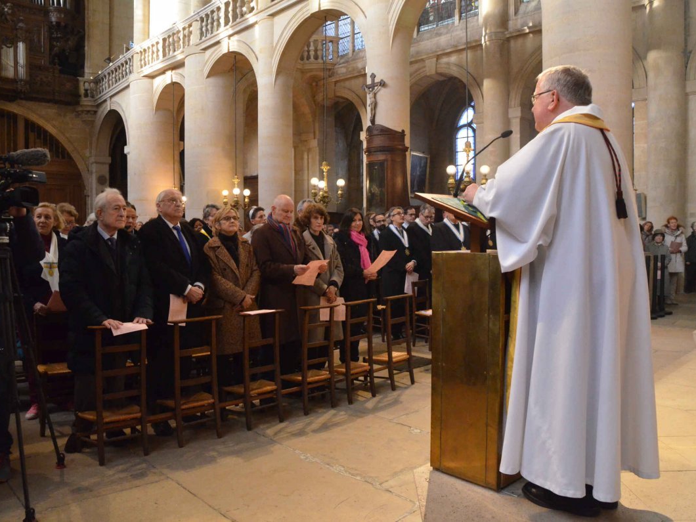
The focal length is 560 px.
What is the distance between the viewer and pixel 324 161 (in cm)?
1909

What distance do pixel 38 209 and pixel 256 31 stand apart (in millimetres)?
9875

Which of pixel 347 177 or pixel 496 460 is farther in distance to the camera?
pixel 347 177

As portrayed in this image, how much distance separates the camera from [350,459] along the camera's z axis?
330 cm

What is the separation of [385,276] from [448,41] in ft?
35.8

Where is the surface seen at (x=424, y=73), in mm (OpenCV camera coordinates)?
(2247, -5508, 16483)

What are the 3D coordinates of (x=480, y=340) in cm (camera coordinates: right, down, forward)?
(52, 31, 221)

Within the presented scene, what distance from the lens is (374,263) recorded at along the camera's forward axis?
5.37 meters

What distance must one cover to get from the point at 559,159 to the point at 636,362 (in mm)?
812

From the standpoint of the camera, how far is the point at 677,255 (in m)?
10.9

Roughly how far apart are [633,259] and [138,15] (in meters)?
19.4

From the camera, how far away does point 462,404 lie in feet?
7.43

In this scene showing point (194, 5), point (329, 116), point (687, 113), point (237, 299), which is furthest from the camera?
point (329, 116)

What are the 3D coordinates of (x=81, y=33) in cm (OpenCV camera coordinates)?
(-1013, -867, 2160)

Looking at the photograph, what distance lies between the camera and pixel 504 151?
13.9m

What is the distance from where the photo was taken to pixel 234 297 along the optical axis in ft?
13.6

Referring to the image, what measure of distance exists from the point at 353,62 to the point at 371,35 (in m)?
7.71

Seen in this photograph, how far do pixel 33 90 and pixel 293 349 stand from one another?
63.7 feet

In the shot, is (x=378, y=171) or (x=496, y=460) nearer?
(x=496, y=460)

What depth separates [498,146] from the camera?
13.9 meters

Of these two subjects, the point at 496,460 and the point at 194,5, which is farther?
the point at 194,5

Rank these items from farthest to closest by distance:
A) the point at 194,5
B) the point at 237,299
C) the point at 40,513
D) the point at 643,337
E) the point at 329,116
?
the point at 329,116 → the point at 194,5 → the point at 237,299 → the point at 40,513 → the point at 643,337

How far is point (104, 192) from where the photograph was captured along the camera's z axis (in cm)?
377
